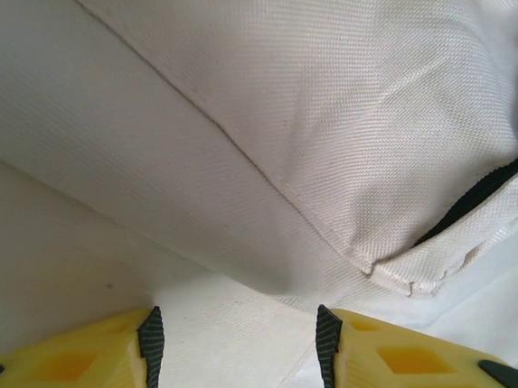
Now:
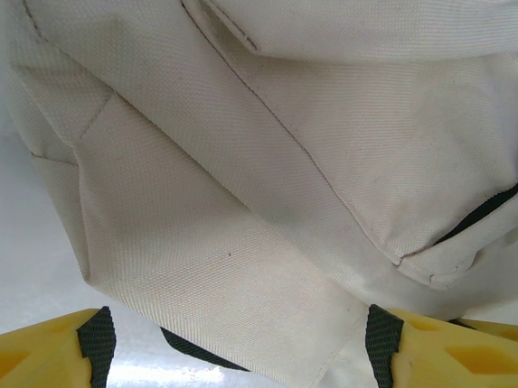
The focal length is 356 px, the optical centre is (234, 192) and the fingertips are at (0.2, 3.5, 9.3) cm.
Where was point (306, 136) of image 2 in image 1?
[214, 101]
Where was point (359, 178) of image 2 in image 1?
[307, 161]
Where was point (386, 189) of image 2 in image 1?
[346, 174]
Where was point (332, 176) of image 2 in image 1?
[266, 160]
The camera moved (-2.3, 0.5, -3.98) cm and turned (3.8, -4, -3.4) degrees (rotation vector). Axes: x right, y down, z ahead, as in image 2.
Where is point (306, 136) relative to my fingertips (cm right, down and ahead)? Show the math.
In image 1: (214, 101)
Lens distortion: small
With the camera's turn undone = (214, 101) rotated by (-3.8, 4, 3.4) degrees = (244, 126)
Disparity in x = 244 - 306 = -62 px
Pixels from centre = 244 - 234 = 10 px
Depth = (focal length * move right - pixels from centre * move ahead) / disparity = (356 * (-2.3) - 10 * (-3.98)) / (-62) = (-818.8 - (-39.8)) / (-62) = -779 / (-62) = 12.6 cm
Right of the camera = (x - centre x) * depth / focal length = (306 - 234) * 12.6 / 356 = 2.5 cm
Down from the camera = (y - centre y) * depth / focal length = (136 - 192) * 12.6 / 356 = -2.0 cm
Offset = (right, down, depth) - fingertips = (2.5, -2.0, 12.6) - (0.2, 3.5, 9.3) = (2.3, -5.5, 3.3) cm
Would closing now pinch that exact spot? no
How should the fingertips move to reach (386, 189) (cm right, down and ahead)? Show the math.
In image 1: (346, 174)
Lens distortion: small
With the camera's turn undone = (346, 174) rotated by (-3.8, 4, 3.4) degrees = (374, 205)
Disparity in y = 205 - 189 = 16 px
Pixels from centre = 205 - 192 = 13 px
Depth = (focal length * move down - pixels from centre * move ahead) / disparity = (356 * 0.5 - 13 * (-3.98)) / 16 = (178 - (-51.74)) / 16 = 229.74 / 16 = 14.4 cm
Right of the camera = (x - centre x) * depth / focal length = (386 - 234) * 14.4 / 356 = 6.1 cm
Down from the camera = (y - centre y) * depth / focal length = (189 - 192) * 14.4 / 356 = -0.1 cm
Offset = (right, down, depth) - fingertips = (6.1, -0.1, 14.4) - (0.2, 3.5, 9.3) = (5.9, -3.6, 5.1) cm
Would closing now pinch that exact spot? no
